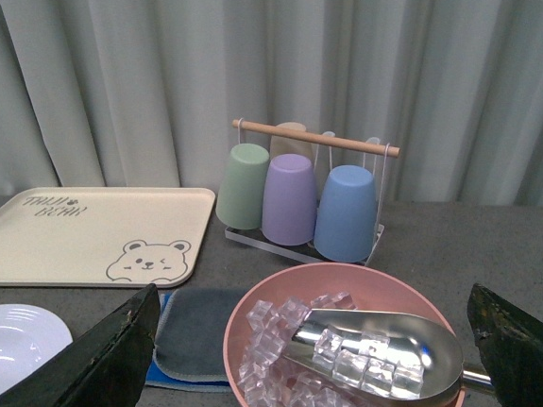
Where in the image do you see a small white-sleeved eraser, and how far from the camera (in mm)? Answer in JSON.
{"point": null, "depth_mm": null}
Tell me: the spot at (70, 284) or the spot at (404, 83), which is nearer the camera? Answer in JSON.
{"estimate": "spot at (70, 284)"}
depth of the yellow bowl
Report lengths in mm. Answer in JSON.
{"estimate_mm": null}
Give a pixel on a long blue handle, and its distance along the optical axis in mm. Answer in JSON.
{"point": null, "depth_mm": null}
Which has the lower depth value, the spot at (111, 34) or the plate? Answer in JSON.
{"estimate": "plate"}
